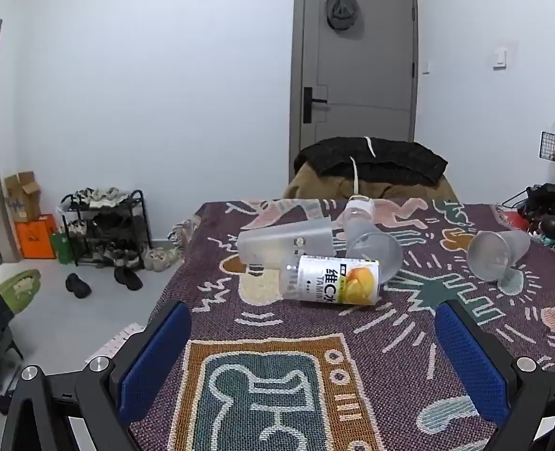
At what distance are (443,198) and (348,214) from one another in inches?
17.55

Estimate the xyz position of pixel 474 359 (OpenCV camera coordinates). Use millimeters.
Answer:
(59, 43, 68)

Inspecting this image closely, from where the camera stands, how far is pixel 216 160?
1.874 metres

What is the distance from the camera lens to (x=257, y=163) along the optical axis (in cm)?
190.1

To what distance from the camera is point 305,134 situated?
1829 mm

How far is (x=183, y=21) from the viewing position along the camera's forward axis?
1.489 meters

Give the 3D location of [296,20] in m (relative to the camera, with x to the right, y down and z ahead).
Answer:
(0.087, -1.299, 1.527)

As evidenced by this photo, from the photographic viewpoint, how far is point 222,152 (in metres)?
1.856

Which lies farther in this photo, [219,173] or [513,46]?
[219,173]

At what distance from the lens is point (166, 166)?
1864 millimetres

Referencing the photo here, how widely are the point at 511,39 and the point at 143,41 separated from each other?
2.110 m

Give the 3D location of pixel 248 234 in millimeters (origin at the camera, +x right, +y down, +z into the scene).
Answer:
(-48, 15, 477)

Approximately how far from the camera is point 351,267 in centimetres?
36.1

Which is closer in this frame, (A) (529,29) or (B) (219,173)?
(A) (529,29)

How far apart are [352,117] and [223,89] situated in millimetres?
871

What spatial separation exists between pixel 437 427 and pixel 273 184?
6.036 feet

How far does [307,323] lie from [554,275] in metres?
0.490

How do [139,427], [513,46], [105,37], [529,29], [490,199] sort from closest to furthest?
[139,427]
[529,29]
[513,46]
[490,199]
[105,37]

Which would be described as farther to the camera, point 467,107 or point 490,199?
point 467,107

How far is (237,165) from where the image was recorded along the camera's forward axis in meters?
1.898

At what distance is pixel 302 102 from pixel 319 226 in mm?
1520

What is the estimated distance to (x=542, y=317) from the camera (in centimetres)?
28.3

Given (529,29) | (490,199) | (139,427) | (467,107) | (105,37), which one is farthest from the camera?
(105,37)
